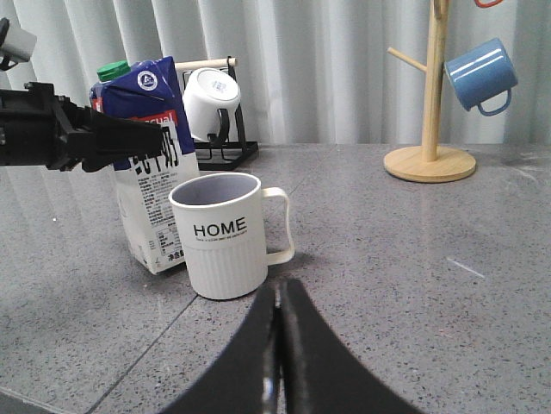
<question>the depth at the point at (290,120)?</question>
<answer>85.8 cm.</answer>
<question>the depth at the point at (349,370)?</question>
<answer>7.2 cm.</answer>
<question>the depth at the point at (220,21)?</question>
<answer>83.0 cm.</answer>
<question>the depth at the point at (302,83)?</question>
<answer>83.8 cm.</answer>
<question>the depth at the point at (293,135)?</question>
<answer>87.1 cm.</answer>
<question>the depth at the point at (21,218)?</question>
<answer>62.8 cm.</answer>
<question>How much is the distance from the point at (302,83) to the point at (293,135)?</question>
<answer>10.5 cm.</answer>
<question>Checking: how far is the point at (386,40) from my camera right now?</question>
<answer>75.7 cm.</answer>
